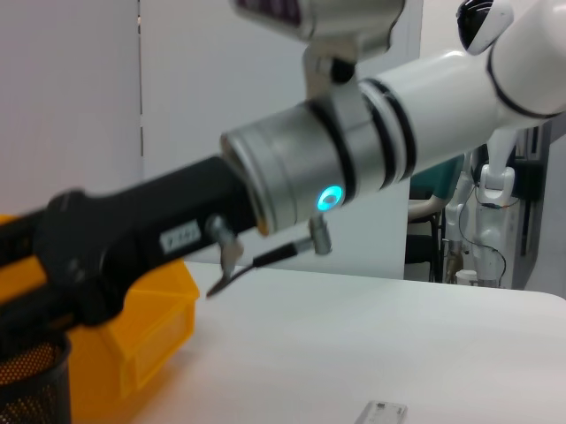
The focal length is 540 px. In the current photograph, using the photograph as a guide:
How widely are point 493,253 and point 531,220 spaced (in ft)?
0.564

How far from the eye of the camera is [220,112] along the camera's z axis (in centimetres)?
78.0

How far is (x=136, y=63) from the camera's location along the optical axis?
0.784m

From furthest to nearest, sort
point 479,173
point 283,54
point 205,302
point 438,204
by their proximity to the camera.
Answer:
point 479,173 > point 438,204 > point 283,54 > point 205,302

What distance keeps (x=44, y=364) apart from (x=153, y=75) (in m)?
0.579

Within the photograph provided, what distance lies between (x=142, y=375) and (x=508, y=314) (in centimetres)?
42.9

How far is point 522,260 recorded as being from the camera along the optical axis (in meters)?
1.968

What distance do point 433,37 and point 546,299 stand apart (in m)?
1.973

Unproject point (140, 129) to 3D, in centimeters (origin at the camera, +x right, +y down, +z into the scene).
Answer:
(-20.4, -12.7, 80.9)

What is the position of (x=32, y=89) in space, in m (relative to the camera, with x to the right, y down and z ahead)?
(-0.255, -0.130, 0.567)

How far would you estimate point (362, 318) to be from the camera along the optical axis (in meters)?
0.594

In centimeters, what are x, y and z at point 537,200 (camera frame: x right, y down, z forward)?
(92.1, -5.0, 192.5)

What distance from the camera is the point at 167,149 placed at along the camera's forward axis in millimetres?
808

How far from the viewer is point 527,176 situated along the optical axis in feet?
6.306

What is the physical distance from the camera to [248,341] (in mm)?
525

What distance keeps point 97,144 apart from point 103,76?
3.48 inches

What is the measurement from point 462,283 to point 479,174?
0.487 meters

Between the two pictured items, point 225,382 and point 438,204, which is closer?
point 225,382

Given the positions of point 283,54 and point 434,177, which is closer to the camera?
point 283,54

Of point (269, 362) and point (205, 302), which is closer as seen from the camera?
point (269, 362)

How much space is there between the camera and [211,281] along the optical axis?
0.719 meters

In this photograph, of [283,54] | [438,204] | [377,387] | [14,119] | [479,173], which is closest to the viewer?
[377,387]

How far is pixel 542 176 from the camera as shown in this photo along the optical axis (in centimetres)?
191.0
